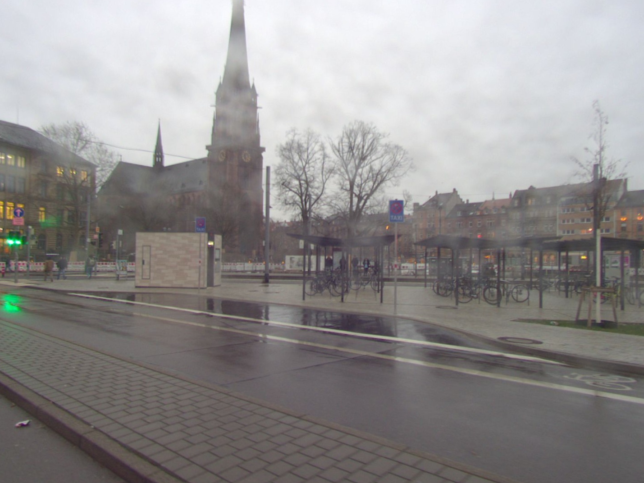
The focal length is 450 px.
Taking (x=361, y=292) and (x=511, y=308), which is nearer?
(x=511, y=308)

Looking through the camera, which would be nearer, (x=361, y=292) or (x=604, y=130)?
(x=604, y=130)

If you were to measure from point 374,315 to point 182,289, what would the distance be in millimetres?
13096

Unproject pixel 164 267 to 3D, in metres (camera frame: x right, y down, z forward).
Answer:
(-8.02, 1.29, 22.78)

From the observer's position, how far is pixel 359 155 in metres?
61.4

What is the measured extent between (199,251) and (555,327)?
54.7ft

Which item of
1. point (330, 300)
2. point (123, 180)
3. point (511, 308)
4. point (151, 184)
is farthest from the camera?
point (151, 184)

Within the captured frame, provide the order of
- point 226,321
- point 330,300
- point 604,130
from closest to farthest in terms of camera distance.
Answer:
1. point 226,321
2. point 604,130
3. point 330,300

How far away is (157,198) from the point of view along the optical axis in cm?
7565

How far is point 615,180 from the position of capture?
39.1 ft

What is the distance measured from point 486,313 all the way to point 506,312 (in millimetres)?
1033

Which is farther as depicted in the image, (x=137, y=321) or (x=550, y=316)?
(x=137, y=321)

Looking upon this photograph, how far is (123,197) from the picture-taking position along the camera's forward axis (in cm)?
6926

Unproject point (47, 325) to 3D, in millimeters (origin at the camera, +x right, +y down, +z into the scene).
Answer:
(-5956, 1782, 9663)

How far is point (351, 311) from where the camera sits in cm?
1345

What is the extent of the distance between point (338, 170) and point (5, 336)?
55483 millimetres

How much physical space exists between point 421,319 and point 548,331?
2.96 m

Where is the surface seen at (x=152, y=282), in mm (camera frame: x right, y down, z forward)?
(-8653, 2028, 22770)

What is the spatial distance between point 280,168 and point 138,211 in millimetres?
21943

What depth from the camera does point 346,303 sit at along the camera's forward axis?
17249 mm

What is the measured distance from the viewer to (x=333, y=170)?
6907cm

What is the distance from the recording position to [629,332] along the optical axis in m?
10.6

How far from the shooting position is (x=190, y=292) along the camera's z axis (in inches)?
886
